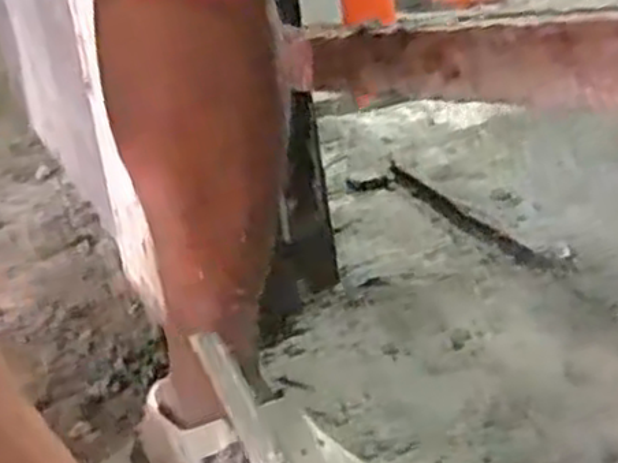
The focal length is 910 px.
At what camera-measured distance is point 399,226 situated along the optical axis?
1.085m

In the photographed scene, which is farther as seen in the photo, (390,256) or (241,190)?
(390,256)

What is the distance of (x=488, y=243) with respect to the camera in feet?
3.292

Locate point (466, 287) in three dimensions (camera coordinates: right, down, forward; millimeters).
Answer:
(162, 58, 933)

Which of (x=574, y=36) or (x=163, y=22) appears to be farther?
(x=163, y=22)

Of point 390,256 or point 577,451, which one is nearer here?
point 577,451

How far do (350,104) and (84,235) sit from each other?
0.566 m

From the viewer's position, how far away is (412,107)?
1447 mm

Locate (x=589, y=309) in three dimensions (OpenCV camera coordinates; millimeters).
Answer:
(268, 74, 866)

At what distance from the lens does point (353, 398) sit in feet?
2.610

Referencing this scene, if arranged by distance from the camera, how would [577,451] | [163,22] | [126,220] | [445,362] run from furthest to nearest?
[126,220], [445,362], [577,451], [163,22]

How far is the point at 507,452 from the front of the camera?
0.697 m

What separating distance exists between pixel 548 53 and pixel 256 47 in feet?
0.569

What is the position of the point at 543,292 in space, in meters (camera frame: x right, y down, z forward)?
(0.232, 0.061, 0.899)

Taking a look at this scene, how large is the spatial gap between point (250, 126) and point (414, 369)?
0.351 metres

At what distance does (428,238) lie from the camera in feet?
3.446

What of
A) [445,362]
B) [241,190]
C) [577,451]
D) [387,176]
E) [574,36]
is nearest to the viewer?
[574,36]

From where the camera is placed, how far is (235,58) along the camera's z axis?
52.6 centimetres

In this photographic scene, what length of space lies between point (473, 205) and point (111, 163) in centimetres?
41.4

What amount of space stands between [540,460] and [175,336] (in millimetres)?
289

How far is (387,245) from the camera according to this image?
1.063m

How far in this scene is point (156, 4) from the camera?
51.3cm

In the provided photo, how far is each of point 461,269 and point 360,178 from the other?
0.294 metres
